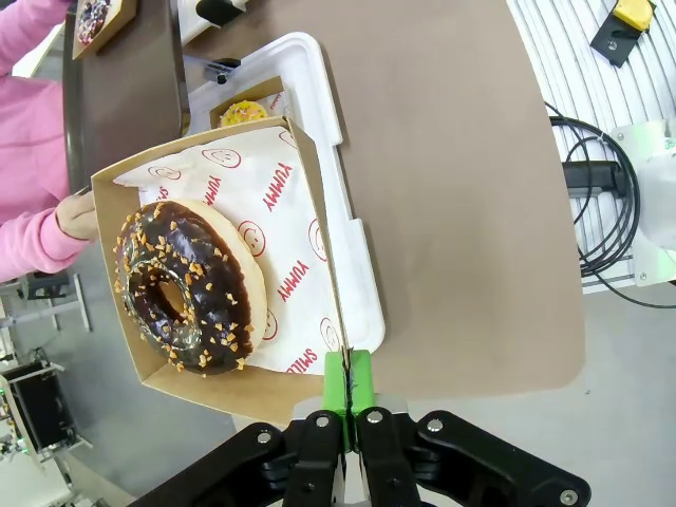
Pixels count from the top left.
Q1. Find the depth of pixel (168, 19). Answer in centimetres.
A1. Roughly 33.4 centimetres from the viewpoint.

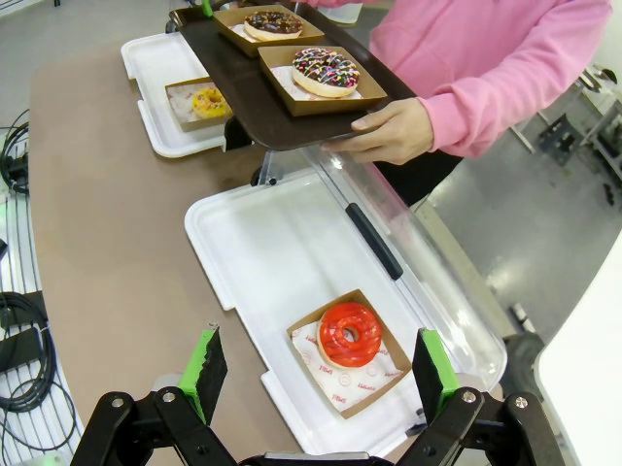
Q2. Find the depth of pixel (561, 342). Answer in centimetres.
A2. Roughly 62.1 centimetres from the viewpoint.

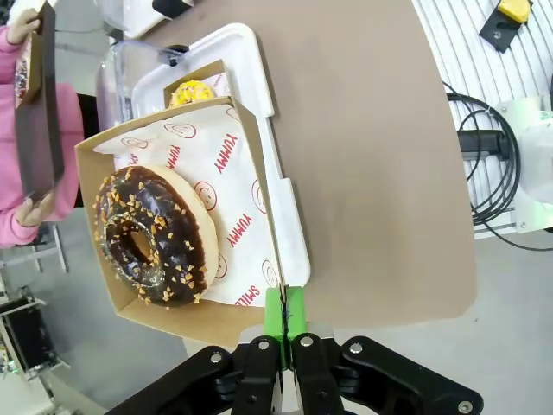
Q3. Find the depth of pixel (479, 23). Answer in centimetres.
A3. Roughly 42.5 centimetres from the viewpoint.

